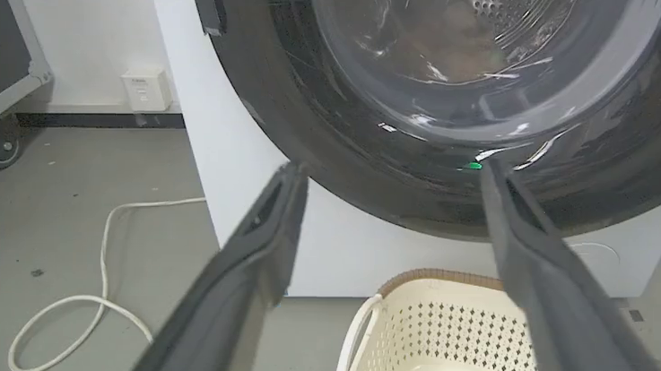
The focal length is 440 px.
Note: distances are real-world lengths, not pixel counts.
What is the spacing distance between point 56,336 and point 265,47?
1.892ft

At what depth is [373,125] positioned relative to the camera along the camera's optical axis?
0.46 m

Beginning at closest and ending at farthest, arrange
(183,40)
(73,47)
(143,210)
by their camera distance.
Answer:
(183,40) → (143,210) → (73,47)

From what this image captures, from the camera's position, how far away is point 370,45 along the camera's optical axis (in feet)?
1.50

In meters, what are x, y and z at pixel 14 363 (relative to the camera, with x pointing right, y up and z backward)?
(-0.443, -0.250, -0.697)

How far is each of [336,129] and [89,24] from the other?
0.90 m

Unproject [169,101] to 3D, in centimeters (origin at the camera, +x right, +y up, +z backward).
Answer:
(-40.2, 21.4, -116.5)

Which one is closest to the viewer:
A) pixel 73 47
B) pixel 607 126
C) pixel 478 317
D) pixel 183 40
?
pixel 607 126

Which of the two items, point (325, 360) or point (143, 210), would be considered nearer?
point (325, 360)

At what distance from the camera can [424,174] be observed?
1.520 ft

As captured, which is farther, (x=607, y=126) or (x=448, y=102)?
(x=448, y=102)

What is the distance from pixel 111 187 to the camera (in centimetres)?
102.6

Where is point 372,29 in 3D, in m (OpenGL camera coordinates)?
(0.043, 0.164, -0.447)

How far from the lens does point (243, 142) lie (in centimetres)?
52.5

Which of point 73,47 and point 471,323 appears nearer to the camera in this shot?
point 471,323

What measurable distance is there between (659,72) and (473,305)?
1.103 ft

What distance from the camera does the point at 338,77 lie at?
454 mm

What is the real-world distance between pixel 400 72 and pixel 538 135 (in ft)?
0.53

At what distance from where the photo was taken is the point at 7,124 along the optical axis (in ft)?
3.70

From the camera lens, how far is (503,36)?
427mm

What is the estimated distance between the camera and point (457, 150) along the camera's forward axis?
452mm

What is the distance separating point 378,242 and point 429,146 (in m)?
0.18

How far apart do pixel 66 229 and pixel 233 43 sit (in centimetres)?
68.9
